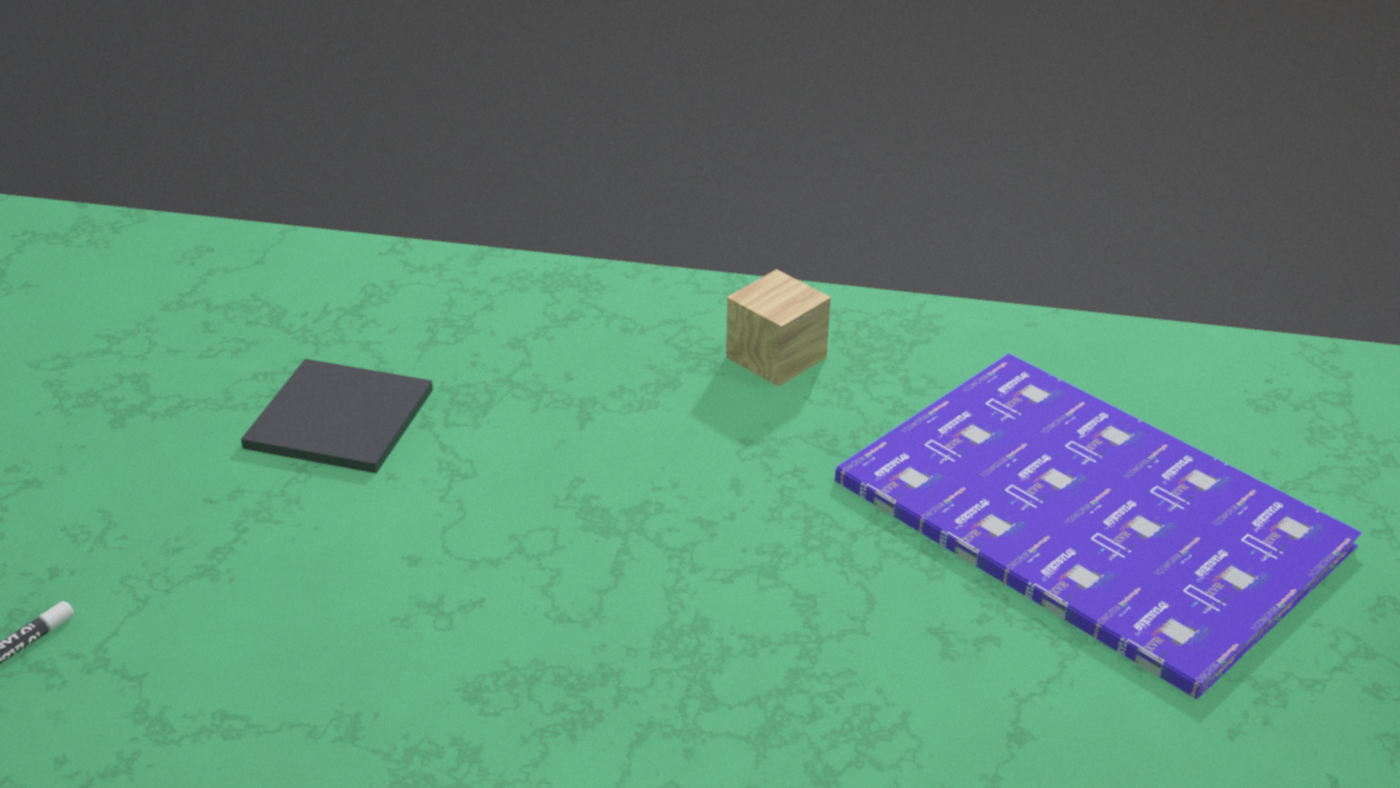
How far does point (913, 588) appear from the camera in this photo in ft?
2.646

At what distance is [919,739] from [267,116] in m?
2.092

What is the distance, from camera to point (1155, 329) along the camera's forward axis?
98.5cm

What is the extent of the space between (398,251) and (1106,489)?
0.455 metres

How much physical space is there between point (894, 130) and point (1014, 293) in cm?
46.6

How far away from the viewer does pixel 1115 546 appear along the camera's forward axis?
81.8 centimetres

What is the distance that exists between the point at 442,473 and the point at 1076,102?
198.8cm

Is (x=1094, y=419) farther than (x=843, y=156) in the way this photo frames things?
No

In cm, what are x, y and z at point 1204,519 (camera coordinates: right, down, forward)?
(24.7, 6.1, 83.5)

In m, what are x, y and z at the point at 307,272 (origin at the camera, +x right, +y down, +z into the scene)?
(-0.237, -0.073, 1.027)

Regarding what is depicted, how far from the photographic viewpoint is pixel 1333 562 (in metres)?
0.821

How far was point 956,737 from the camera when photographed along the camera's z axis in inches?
28.78

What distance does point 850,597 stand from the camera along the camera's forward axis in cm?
80.1

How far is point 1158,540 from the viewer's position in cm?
82.2

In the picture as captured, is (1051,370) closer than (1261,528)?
No

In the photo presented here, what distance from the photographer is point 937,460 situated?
870 millimetres

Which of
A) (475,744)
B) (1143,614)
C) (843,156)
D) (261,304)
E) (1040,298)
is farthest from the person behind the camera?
(843,156)

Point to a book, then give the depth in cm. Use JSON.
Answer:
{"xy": [1102, 519], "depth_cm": 83.4}
